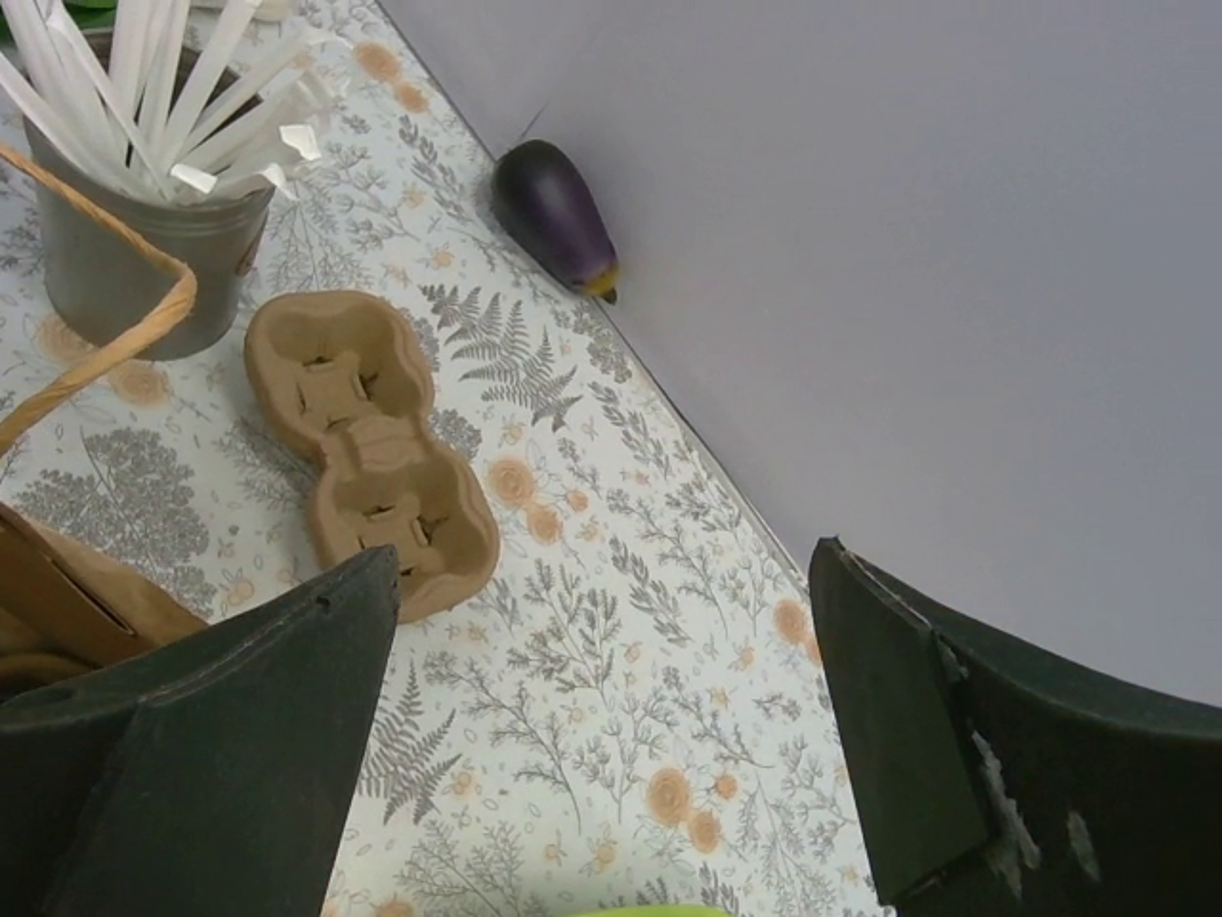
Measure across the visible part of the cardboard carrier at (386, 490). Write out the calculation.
Actual size ≈ 21.5 cm
Endpoints: (304, 293), (437, 612)
Size in the image = √((437 - 304)² + (612 - 293)²) = 346 px
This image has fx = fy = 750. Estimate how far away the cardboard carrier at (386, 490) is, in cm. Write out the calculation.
Depth = focal length × actual size / size in the image = 750 × 21.5 / 346 = 46.6 cm
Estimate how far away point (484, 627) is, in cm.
52.3
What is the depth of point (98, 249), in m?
0.371
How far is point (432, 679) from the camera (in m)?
0.491
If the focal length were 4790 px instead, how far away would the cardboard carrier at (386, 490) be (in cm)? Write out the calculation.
Depth = focal length × actual size / size in the image = 4790 × 21.5 / 346 = 297.6 cm
